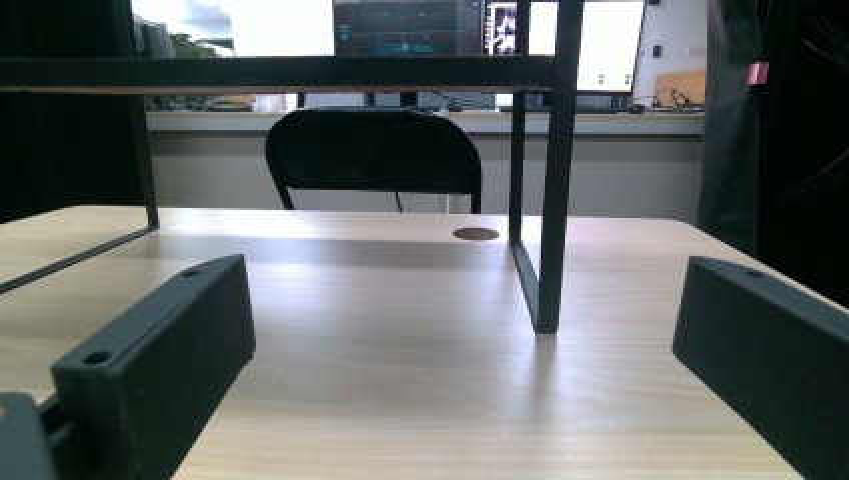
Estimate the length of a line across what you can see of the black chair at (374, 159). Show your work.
Real size ≈ 39.9 cm
Endpoints: (267, 157), (479, 161)
Apparent size = √((479 − 267)² + (161 − 157)²) = 212 px
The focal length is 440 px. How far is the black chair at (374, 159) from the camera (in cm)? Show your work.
Distance from the camera = focal length × real size / apparent size = 440 × 39.9 / 212 = 82.8 cm
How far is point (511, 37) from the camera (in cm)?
170.1
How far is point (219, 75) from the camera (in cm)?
27.4
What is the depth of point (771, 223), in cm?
112.4
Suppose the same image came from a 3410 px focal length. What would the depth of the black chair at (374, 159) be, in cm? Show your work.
Distance from the camera = focal length × real size / apparent size = 3410 × 39.9 / 212 = 641.8 cm
